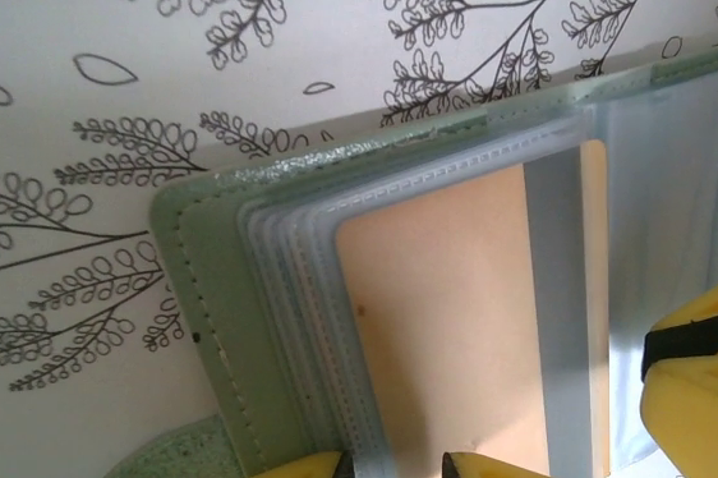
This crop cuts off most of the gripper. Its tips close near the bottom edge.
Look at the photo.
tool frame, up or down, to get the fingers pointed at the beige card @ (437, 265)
up
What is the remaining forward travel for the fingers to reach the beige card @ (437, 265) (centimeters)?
about 0.9 cm
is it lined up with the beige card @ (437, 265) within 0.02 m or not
no
